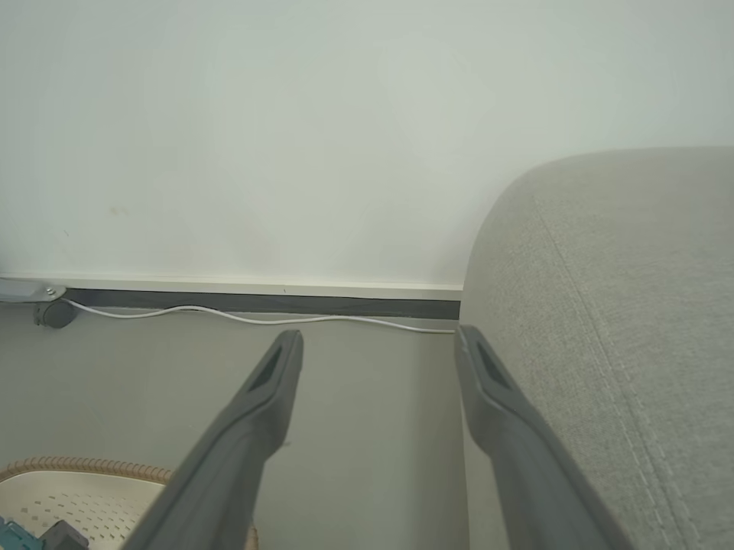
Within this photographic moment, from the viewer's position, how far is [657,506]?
4.62 inches

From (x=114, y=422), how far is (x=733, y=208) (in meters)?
0.73

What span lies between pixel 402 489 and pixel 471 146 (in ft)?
1.47

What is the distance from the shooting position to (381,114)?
499 millimetres

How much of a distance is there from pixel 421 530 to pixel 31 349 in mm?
763

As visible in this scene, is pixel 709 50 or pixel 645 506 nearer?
pixel 645 506

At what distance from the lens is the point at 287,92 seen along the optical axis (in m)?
0.50

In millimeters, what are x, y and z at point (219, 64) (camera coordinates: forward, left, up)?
(487, 184, 262)

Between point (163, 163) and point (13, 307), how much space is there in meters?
0.56

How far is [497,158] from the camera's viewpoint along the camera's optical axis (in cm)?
51.4

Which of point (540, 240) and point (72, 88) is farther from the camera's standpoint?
point (72, 88)

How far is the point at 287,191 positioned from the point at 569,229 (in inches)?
16.89

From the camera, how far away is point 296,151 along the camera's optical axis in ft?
1.78

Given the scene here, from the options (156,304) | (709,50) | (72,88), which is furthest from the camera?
(156,304)

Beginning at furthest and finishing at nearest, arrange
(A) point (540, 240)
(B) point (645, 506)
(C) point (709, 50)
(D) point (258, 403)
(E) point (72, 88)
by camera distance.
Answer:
(E) point (72, 88), (C) point (709, 50), (A) point (540, 240), (B) point (645, 506), (D) point (258, 403)

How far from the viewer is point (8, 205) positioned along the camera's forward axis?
0.66 metres

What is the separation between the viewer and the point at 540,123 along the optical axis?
18.90 inches

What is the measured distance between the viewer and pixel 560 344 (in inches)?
7.67

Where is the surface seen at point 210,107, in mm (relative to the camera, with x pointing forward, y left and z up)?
(521, 210, 224)

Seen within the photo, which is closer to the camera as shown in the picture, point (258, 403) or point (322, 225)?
point (258, 403)

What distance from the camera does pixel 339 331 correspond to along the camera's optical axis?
677mm

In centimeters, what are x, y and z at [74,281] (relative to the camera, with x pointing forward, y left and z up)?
(74.7, 58.3, -1.2)

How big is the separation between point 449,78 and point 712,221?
343 millimetres
